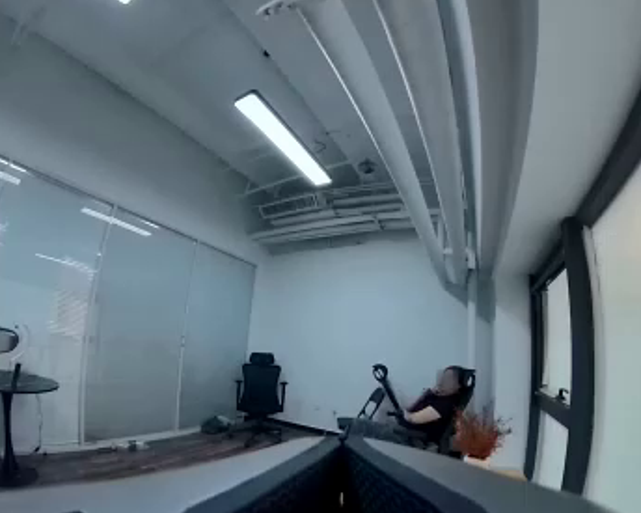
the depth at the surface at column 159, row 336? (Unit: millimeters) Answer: 2837 mm.
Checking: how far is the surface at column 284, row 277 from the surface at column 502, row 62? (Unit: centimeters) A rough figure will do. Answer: Straight line: 373 cm.
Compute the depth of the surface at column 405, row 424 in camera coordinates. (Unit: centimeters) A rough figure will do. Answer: About 185 cm from the camera.
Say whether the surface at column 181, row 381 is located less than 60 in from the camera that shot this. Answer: no
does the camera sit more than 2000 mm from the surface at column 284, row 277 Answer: yes
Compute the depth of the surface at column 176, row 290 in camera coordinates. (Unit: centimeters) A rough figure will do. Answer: Looks like 312 cm.
